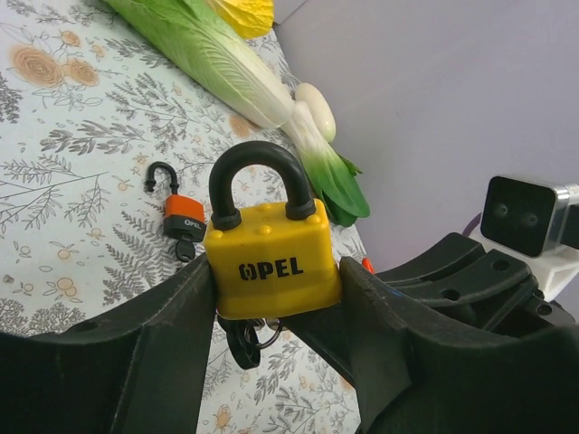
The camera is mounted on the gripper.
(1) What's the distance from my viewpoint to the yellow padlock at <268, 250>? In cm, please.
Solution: 11.9 cm.
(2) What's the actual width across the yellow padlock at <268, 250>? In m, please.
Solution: Just about 0.043 m.
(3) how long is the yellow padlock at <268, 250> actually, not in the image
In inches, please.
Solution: Maybe 2.4 in.
